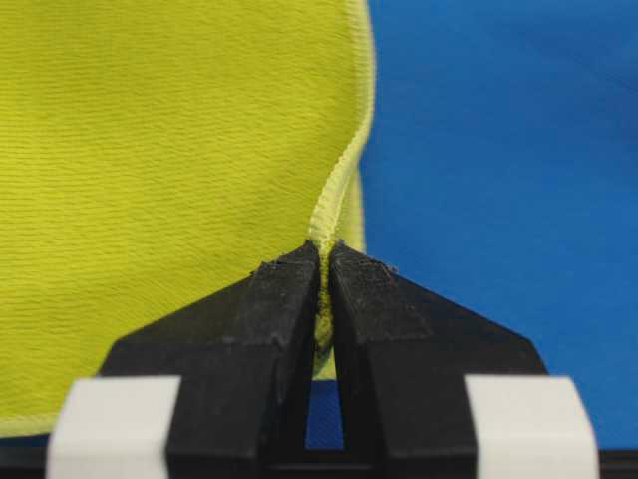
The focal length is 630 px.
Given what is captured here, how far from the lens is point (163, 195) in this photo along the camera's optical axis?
0.589 ft

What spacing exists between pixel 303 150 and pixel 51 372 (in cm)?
9.5

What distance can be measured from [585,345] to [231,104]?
132mm

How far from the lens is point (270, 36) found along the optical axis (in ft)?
0.635

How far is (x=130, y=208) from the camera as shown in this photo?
178 millimetres

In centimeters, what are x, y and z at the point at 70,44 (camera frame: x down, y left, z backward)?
(-5.6, 7.0, -18.6)

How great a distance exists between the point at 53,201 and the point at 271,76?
0.240 ft

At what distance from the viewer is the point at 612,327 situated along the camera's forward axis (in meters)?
0.200

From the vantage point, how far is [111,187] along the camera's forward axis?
17.9 centimetres

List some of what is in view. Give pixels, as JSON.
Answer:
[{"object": "hem", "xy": [339, 191]}]

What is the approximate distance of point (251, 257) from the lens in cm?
18.2

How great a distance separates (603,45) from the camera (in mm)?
225

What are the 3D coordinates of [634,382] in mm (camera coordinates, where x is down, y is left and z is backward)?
(46, -102, -196)

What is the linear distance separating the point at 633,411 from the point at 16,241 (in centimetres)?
19.0

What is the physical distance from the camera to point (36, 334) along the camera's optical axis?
17.7cm
